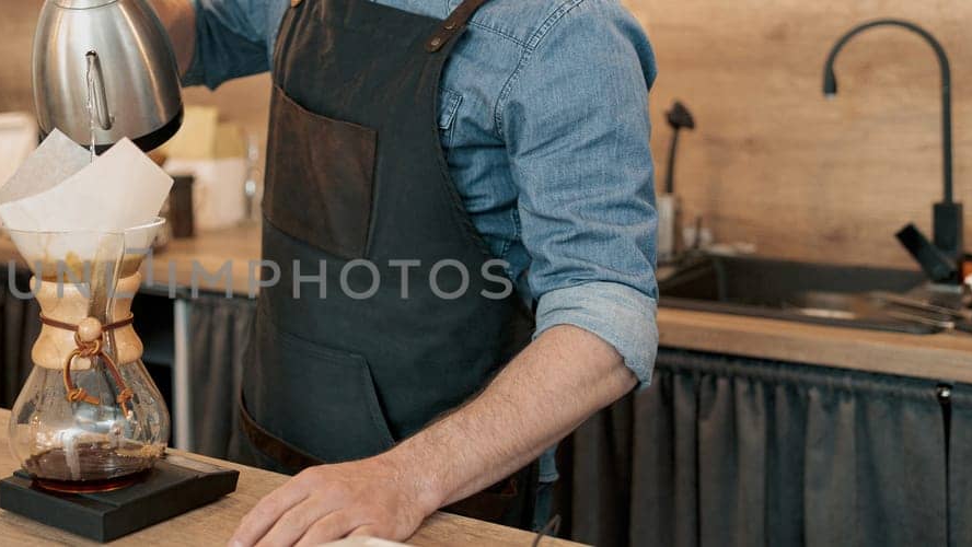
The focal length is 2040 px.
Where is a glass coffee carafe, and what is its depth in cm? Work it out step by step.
Pixel: (89, 363)
Edges: (89, 233), (89, 489)
Size in the image = 489 - 233 = 256 px
Physical size ≈ 22.6 cm
Depth = focal length * physical size / size in the image = 2040 * 22.6 / 256 = 180.1 cm
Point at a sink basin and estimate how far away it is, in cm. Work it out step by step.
Pixel: (790, 290)
Edges: (661, 279), (935, 328)
Size in the image = sqrt((935 - 661)^2 + (328 - 279)^2) = 278 px
Physical size ≈ 44.1 cm
Depth = focal length * physical size / size in the image = 2040 * 44.1 / 278 = 323.6 cm
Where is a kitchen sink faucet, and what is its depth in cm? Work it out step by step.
Pixel: (948, 206)
Edges: (871, 23), (959, 268)
Size in the image = sqrt((959 - 871)^2 + (268 - 23)^2) = 260 px
Physical size ≈ 38.8 cm
Depth = focal length * physical size / size in the image = 2040 * 38.8 / 260 = 304.4 cm
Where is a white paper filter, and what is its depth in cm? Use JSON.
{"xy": [81, 194], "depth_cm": 174.4}
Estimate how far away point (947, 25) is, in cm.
307.5
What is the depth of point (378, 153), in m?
2.199
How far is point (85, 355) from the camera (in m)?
1.778
